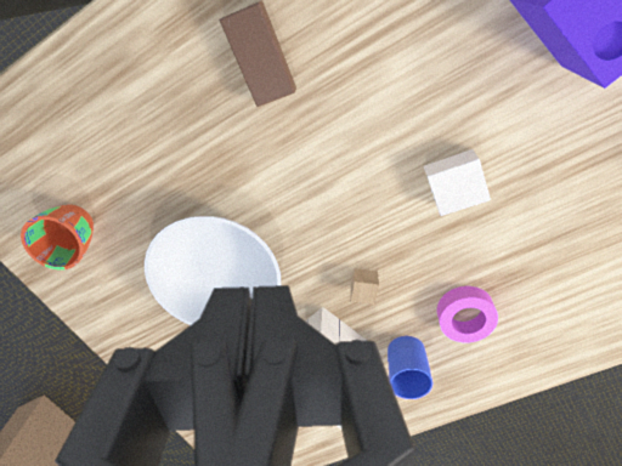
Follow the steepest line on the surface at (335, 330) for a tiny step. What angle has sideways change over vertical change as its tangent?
around 0 degrees
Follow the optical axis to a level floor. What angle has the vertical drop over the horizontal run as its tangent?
around 61 degrees
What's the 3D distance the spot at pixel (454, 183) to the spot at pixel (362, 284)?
around 4.8in
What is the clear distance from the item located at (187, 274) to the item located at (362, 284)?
around 2.6in
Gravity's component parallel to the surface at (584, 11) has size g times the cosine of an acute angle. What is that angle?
around 90 degrees
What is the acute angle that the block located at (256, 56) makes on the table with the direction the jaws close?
around 71 degrees
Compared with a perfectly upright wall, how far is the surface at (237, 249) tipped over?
around 90 degrees
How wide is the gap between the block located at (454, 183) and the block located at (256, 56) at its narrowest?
around 4.8in
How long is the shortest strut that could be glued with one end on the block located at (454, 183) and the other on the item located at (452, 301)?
around 3.6in
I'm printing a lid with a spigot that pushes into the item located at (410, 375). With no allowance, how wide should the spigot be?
around 1.5in
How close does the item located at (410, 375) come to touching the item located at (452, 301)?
around 1.2in
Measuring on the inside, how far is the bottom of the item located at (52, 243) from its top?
around 1.5in
